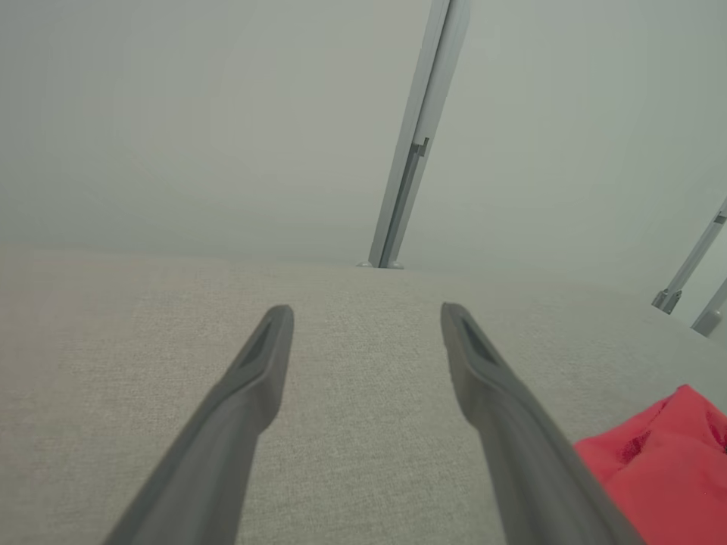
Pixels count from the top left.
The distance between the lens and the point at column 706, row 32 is 72.3 centimeters.
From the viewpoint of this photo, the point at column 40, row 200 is 54.3 centimeters away.
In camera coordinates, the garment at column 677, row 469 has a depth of 20.5 centimeters.
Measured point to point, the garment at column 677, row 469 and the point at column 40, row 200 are 77.3 centimeters apart.
